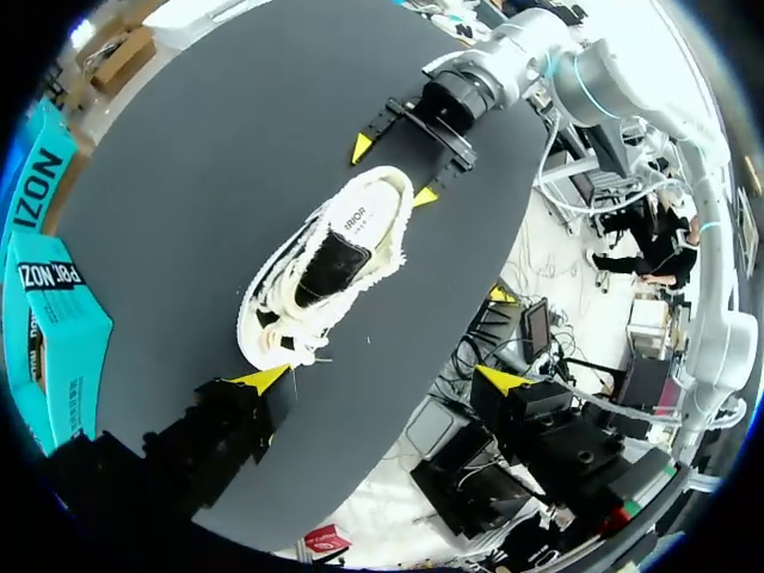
In reality, the fleece-edged black tongue is 36mm wide.
Between the fleece-edged black tongue and the white insole, the one that comes first in depth is the fleece-edged black tongue.
